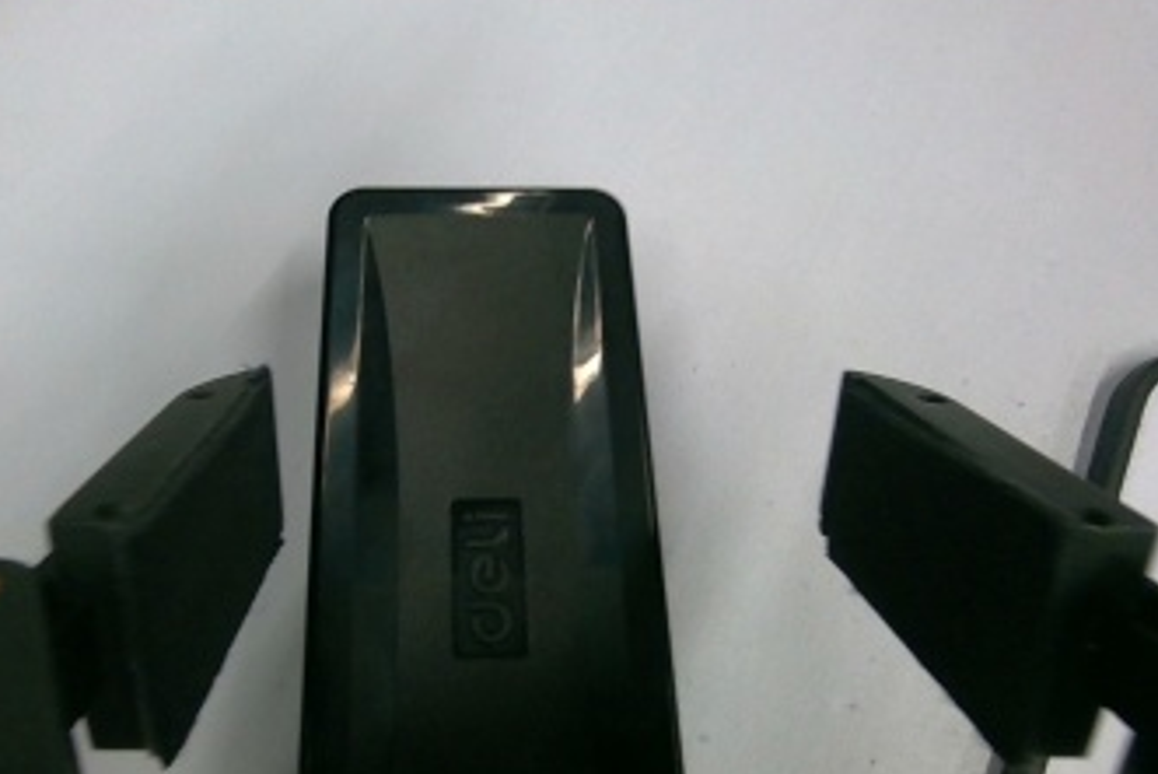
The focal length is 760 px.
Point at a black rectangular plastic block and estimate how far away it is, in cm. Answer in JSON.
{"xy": [488, 646], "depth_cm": 10.2}
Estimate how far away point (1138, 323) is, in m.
0.16
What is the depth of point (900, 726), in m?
0.13
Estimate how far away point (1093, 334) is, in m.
0.16
